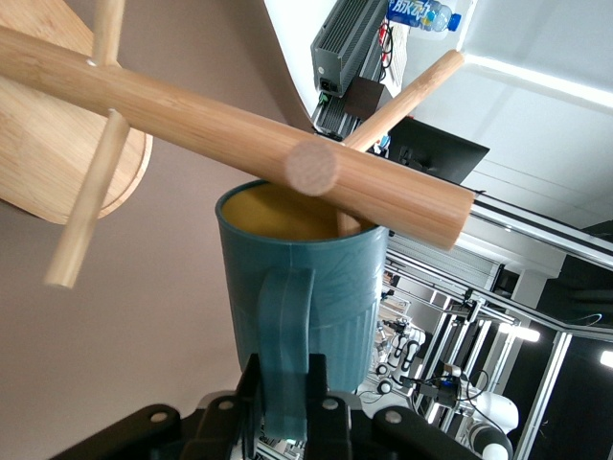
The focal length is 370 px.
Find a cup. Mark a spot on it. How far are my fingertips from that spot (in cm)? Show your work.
Where the fingertips would meet: at (286, 374), depth: about 16.4 cm
Cup: at (305, 285), depth: about 12.9 cm
Forward = object depth - fingertip depth = 12.9 - 16.4 = -3.5 cm
Right of the fingertips: about 0.9 cm
Down from the fingertips: about -4.5 cm
Total distance = sqrt(forward^2 + right^2 + down^2) = sqrt((-3.5)^2 + 0.9^2 + (-4.5)^2) = 5.8 cm
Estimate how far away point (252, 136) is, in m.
0.15
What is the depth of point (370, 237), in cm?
13.9
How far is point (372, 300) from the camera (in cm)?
15.6
